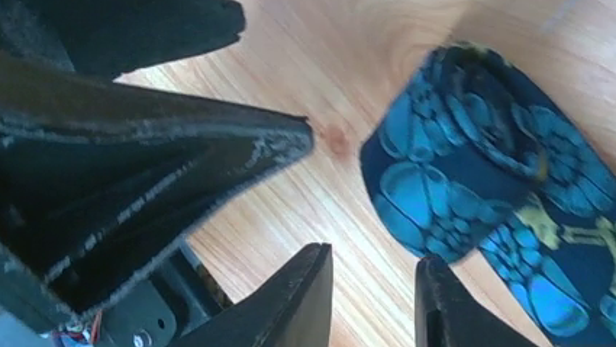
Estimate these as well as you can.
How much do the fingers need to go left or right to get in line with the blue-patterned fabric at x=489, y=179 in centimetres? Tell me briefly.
My estimate is 3.1cm right.
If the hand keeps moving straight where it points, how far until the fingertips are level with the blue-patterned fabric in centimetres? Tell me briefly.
It's 2.5cm.
